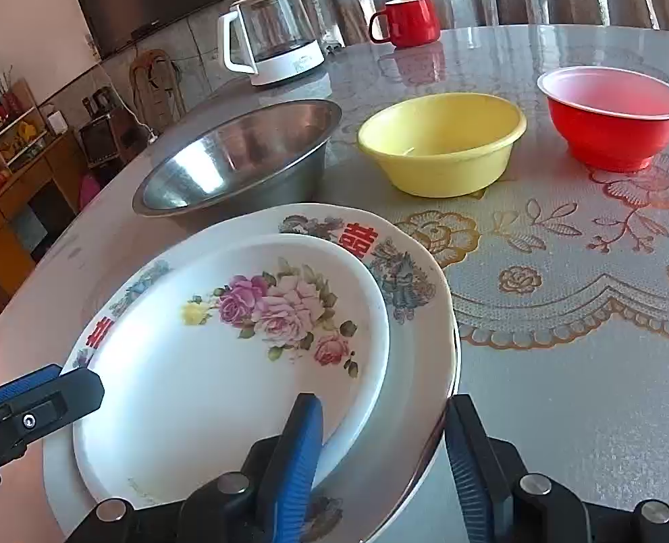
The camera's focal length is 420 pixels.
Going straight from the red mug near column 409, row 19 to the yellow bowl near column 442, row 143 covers 43.4 cm.
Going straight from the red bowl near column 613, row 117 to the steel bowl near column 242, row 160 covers 28.7 cm.
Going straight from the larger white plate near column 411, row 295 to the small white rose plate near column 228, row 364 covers 8.5 cm.
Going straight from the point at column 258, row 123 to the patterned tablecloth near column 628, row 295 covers 30.4 cm.
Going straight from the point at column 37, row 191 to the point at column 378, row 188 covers 285.8 cm.
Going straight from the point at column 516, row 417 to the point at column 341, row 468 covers 7.4 cm.
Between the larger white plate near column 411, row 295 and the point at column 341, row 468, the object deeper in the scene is the larger white plate near column 411, row 295.
